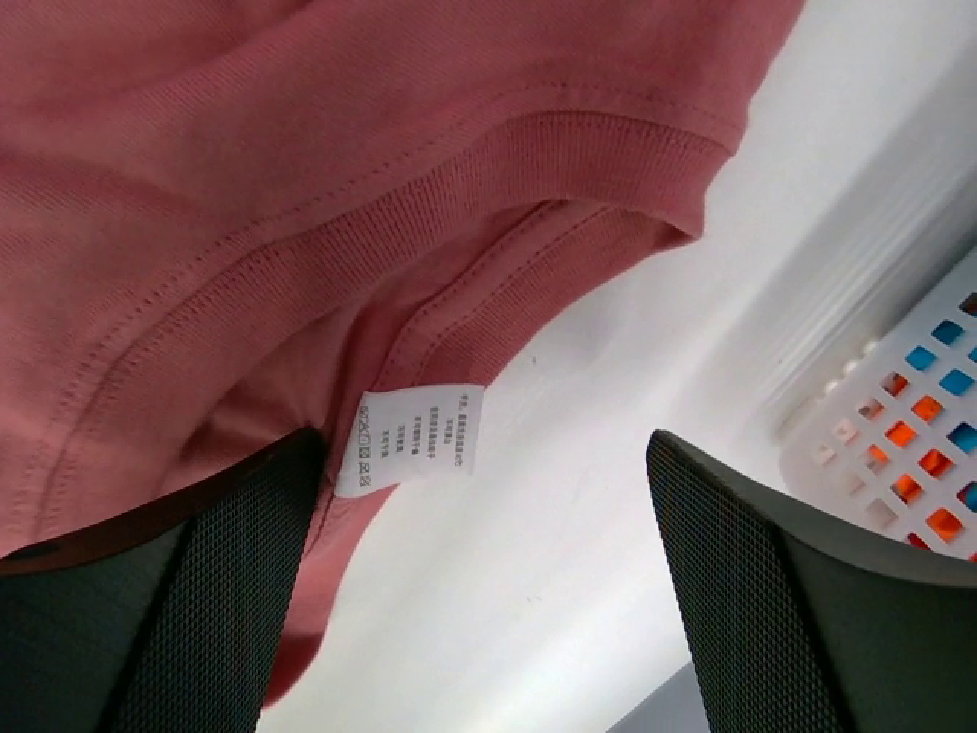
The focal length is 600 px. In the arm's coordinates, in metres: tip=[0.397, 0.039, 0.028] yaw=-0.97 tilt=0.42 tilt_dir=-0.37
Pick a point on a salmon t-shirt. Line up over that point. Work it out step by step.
Salmon t-shirt: at (280, 209)
Going straight down, the gripper lands at: (479, 438)
Error right in the picture ~ -0.036 m
Error up in the picture ~ 0.062 m
Picture right, in the arm's axes = (cos(yaw), sin(yaw)) = (cos(-0.97), sin(-0.97)) = (0.565, -0.825)
Picture up, in the arm's axes = (-sin(yaw), cos(yaw)) = (0.825, 0.565)
Move = error right * picture right + error up * picture up = -0.036 * (0.565, -0.825) + 0.062 * (0.825, 0.565) = (0.031, 0.065) m
New position = tip + move = (0.397, 0.039) + (0.031, 0.065) = (0.428, 0.104) m
Distance to move = sqrt(0.031**2 + 0.065**2) = 0.072 m
Lined up already (within 0.02 m)? 0.072 >= 0.02, so no
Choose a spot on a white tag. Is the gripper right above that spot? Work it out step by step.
White tag: at (412, 434)
Going straight down, the gripper lands at: (479, 438)
Error right in the picture ~ -0.017 m
Error up in the picture ~ 0.007 m
Picture right, in the arm's axes = (cos(yaw), sin(yaw)) = (cos(-0.97), sin(-0.97)) = (0.565, -0.825)
Picture up, in the arm's axes = (-sin(yaw), cos(yaw)) = (0.825, 0.565)
Move = error right * picture right + error up * picture up = -0.017 * (0.565, -0.825) + 0.007 * (0.825, 0.565) = (-0.004, 0.018) m
New position = tip + move = (0.397, 0.039) + (-0.004, 0.018) = (0.393, 0.057) m
Distance to move = sqrt((-0.004)**2 + 0.018**2) = 0.018 m
Lined up (within 0.02 m)? 0.018 < 0.02, so yes
